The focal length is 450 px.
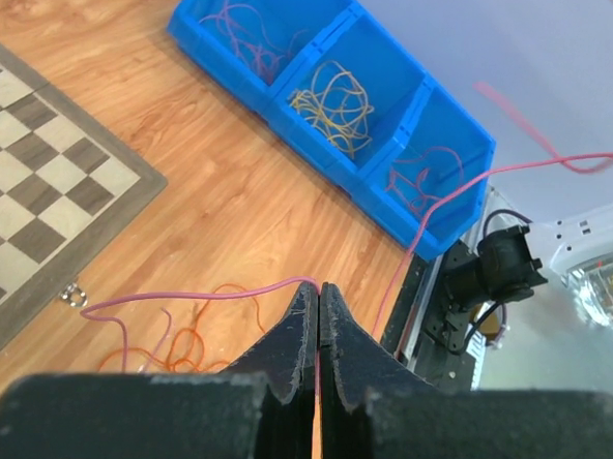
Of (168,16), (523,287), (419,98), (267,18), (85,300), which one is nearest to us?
(85,300)

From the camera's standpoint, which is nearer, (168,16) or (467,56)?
(168,16)

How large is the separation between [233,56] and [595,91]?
571 millimetres

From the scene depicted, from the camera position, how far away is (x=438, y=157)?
0.76 metres

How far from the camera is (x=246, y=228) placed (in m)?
0.52

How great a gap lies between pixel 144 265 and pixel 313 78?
39.4 cm

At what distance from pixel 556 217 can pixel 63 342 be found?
0.86 metres

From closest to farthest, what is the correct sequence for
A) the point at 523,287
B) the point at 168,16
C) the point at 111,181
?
1. the point at 111,181
2. the point at 523,287
3. the point at 168,16

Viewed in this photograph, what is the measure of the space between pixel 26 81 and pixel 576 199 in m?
0.87

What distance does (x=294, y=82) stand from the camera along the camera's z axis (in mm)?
550

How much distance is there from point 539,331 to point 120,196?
2.270ft

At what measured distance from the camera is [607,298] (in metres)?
0.84

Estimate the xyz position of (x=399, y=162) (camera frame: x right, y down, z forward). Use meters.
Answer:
(0.154, -0.110, 0.739)

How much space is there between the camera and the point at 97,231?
1.322ft

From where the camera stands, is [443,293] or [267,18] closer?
[443,293]

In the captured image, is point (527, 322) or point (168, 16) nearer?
point (168, 16)

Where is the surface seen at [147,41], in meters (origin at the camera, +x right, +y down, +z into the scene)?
(-0.197, -0.233, 0.565)

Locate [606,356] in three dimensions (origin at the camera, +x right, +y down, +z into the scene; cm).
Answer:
(58.3, 24.7, 83.7)

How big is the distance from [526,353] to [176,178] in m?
0.59

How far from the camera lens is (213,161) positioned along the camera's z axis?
0.54 meters

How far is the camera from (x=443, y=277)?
65.4 centimetres

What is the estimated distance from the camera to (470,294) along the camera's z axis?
0.62m

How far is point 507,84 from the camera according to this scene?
0.75 meters
